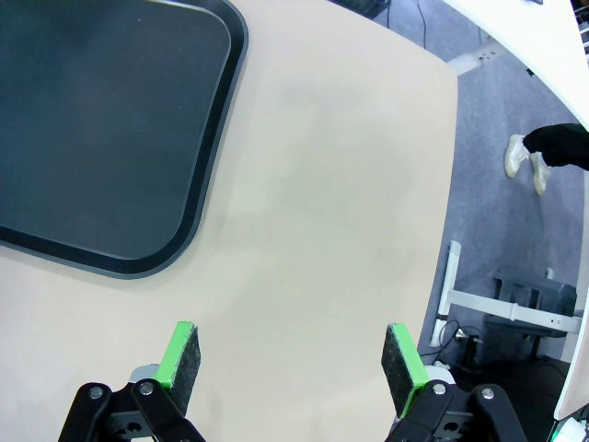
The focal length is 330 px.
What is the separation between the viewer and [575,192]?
175.0cm

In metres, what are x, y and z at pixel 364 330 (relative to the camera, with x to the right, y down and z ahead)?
(0.069, 0.101, 0.315)

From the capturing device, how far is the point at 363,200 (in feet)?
1.03

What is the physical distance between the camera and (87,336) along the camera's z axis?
0.24 m

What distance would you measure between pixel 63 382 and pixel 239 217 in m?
0.23

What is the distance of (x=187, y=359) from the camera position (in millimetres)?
114

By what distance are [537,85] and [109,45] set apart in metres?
2.37

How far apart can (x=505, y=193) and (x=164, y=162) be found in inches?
67.11

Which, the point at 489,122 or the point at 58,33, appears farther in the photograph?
the point at 489,122

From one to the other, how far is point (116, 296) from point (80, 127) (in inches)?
5.75

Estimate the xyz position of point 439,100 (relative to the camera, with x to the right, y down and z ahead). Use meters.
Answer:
(0.168, -0.149, 0.345)

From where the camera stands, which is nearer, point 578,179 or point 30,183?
point 30,183

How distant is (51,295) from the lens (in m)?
0.23

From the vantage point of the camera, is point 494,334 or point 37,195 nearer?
point 37,195

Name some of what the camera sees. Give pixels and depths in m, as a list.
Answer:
- tray (93, 129): 0.235 m

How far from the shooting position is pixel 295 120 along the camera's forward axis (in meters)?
0.29

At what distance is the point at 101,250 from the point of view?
0.784ft

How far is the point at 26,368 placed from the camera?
0.21 m
